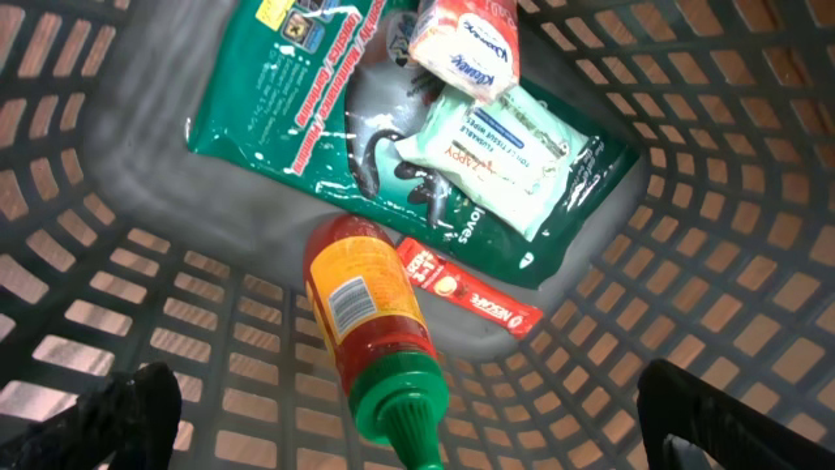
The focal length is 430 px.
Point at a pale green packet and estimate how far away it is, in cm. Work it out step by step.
Location: (502, 149)
Opposite edges: (464, 192), (528, 94)
Apparent span = sqrt((528 - 464)**2 + (192 - 94)**2) = 117 px
Real span ~ 7.2 cm
Depth = focal length * real span / apparent span = 430 * 7.2 / 117 = 26.5 cm
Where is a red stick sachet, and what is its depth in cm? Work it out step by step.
Location: (436, 274)
Opposite edges: (457, 304), (472, 277)
Apparent span = sqrt((472 - 457)**2 + (304 - 277)**2) = 31 px
Real span ~ 2.5 cm
Depth = focal length * real span / apparent span = 430 * 2.5 / 31 = 34.7 cm
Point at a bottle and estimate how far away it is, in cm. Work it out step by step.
Location: (367, 311)
Opposite edges: (335, 363), (425, 329)
Apparent span = sqrt((425 - 335)**2 + (363 - 329)**2) = 96 px
Real span ~ 4.3 cm
Depth = focal length * real span / apparent span = 430 * 4.3 / 96 = 19.3 cm
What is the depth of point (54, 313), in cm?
16.6
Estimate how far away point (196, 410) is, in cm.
17.3
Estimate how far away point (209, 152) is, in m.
0.235
